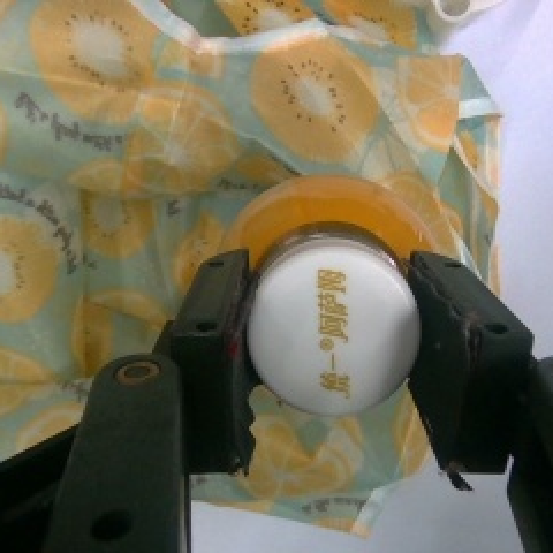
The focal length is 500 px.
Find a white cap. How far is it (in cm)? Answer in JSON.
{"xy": [332, 330], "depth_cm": 9.1}
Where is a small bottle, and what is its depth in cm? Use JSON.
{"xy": [328, 231], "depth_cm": 9.7}
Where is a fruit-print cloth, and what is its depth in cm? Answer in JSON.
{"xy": [44, 141], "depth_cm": 17.4}
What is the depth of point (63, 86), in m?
0.171
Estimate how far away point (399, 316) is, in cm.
9.0
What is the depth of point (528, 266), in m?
0.258
